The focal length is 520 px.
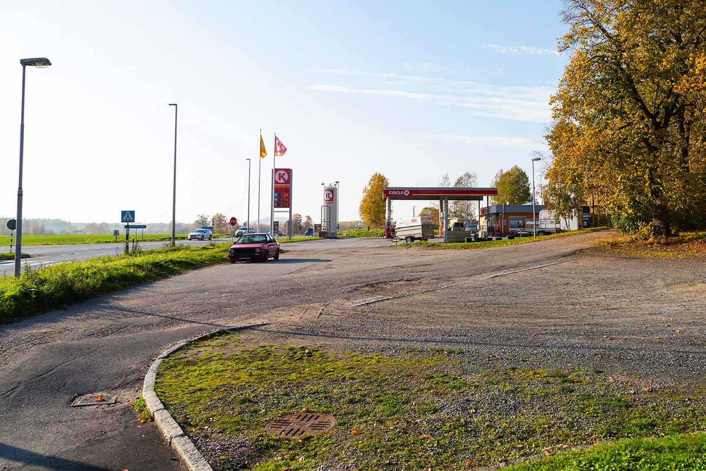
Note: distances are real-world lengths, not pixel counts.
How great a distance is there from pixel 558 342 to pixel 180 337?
664 cm

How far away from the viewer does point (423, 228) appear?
45875 millimetres

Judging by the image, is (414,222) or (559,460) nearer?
(559,460)

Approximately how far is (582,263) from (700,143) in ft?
25.5

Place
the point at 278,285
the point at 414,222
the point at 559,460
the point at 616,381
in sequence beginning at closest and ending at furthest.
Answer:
the point at 559,460
the point at 616,381
the point at 278,285
the point at 414,222

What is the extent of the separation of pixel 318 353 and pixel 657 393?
4513 millimetres

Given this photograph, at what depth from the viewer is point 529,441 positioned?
452cm

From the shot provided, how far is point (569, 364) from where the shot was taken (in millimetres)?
7074

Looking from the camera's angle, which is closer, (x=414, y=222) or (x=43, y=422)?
(x=43, y=422)

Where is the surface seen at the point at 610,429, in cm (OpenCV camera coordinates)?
(233, 176, 467)

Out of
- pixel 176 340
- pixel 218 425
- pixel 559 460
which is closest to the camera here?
pixel 559 460

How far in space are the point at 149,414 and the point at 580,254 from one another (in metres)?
22.8

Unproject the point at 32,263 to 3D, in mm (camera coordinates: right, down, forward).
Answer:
(-15246, 1337, 24547)

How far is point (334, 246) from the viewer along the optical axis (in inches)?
1784

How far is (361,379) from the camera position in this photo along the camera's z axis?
6445 mm

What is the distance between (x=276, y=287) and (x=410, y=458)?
1230 cm

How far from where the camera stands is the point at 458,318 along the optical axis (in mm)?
10836

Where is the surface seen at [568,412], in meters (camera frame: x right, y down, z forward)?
(2.15, 1.76, 5.15)

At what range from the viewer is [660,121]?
25.8 m

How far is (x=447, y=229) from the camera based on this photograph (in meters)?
43.8

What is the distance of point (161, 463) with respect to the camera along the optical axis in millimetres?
4516

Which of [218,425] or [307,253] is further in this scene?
[307,253]

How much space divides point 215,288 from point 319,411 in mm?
11322
